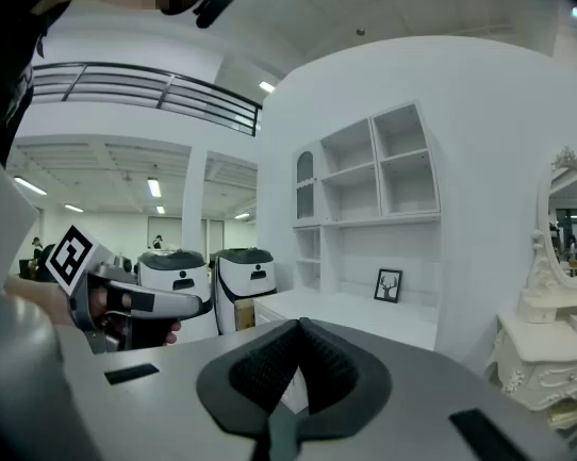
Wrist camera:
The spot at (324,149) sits 1.22 m from the camera.
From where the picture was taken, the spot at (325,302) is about 0.98 m away.
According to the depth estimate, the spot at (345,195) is 1.26 m from the camera.
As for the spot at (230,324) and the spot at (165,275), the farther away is the spot at (230,324).
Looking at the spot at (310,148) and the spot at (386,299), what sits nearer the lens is the spot at (386,299).
